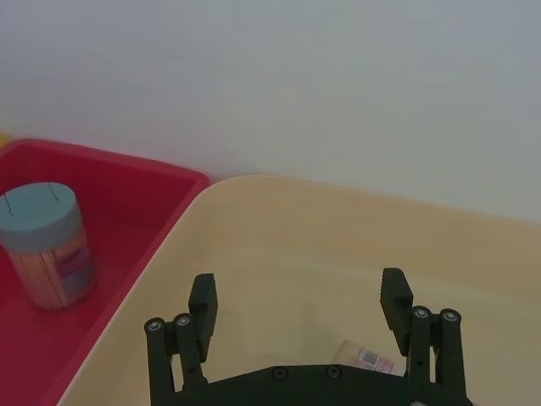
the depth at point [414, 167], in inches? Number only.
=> 11.5
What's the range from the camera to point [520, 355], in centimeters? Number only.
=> 28.8
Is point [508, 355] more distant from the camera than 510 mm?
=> No
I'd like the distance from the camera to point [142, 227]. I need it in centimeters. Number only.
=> 35.9
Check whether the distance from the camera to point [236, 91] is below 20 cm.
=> No
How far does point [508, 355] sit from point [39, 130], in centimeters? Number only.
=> 42.9
